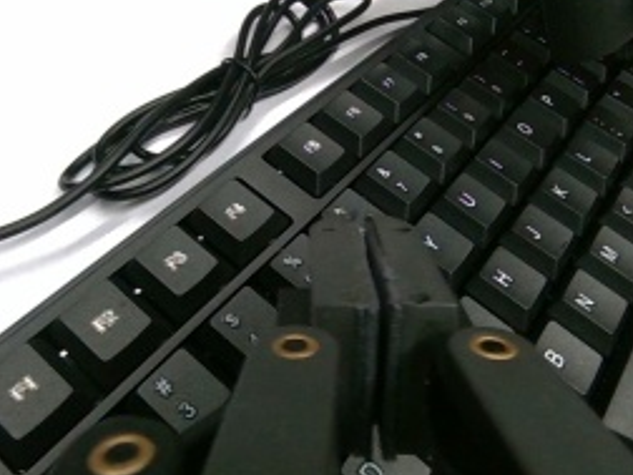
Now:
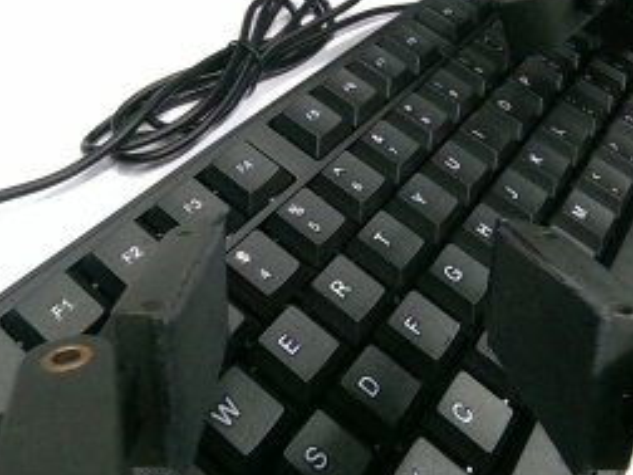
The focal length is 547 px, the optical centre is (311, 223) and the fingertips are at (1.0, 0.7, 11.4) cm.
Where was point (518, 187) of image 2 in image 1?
[541, 225]
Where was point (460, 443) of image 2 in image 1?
out of view
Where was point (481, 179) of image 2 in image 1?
[498, 218]
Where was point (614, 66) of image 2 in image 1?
out of view
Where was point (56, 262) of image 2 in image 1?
[20, 329]
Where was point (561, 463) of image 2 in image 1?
out of view
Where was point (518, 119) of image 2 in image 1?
[540, 144]
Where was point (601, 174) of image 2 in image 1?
out of view
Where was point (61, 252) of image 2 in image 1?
[28, 316]
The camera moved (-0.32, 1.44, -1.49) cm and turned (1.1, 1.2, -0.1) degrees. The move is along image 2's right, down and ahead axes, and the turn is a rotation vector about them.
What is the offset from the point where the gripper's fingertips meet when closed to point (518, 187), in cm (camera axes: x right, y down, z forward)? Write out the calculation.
In image 1: (541, 225)
Lens distortion: small
Without the rotation = (541, 225) rotated by (-1.1, -1.2, 0.1) degrees = (528, 236)
Disparity in y = 236 - 187 = 49 px
Pixels from centre = 236 - 223 = 13 px
Depth = (focal length * move down - pixels from centre * move ahead) / disparity = (547 * 1.44 - 13 * (-1.49)) / 49 = (787.68 - (-19.37)) / 49 = 807.05 / 49 = 16.5 cm
Right of the camera = (x - centre x) * depth / focal length = (518 - 311) * 16.5 / 547 = 6.2 cm
Down from the camera = (y - centre y) * depth / focal length = (187 - 223) * 16.5 / 547 = -1.1 cm
Offset = (right, down, depth) - fingertips = (6.2, -1.1, 16.5) - (1.0, 0.7, 11.4) = (5.2, -1.8, 5.1) cm
Is that point where the fingertips would close? no
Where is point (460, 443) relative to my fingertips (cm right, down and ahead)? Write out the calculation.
In image 1: out of view, so can't triangulate
Estimated depth: about 11.5 cm
Right of the camera = (x - centre x) * depth / focal length = (460 - 311) * 11.5 / 547 = 3.1 cm
Down from the camera = (y - centre y) * depth / focal length = (443 - 223) * 11.5 / 547 = 4.6 cm
Offset = (right, down, depth) - fingertips = (3.1, 4.6, 11.5) - (1.0, 0.7, 11.4) = (2.1, 3.9, 0.1) cm
Is that point where the fingertips would close? no
